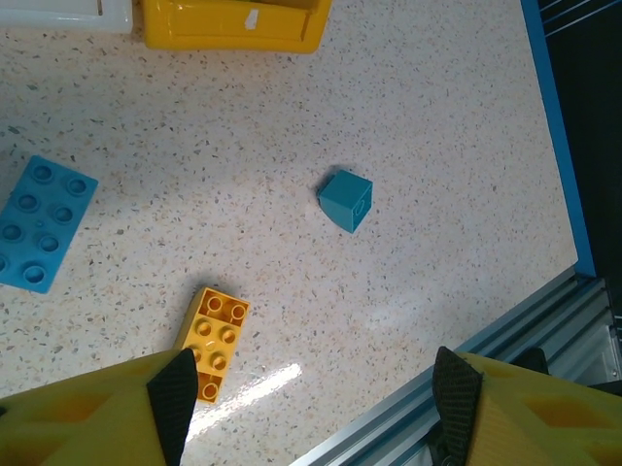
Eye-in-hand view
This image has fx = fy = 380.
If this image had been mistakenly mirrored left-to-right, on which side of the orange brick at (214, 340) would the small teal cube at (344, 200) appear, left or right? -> left
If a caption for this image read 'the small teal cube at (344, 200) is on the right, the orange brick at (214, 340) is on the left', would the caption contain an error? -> no
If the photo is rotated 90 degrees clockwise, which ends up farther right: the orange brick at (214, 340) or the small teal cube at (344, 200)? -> the small teal cube
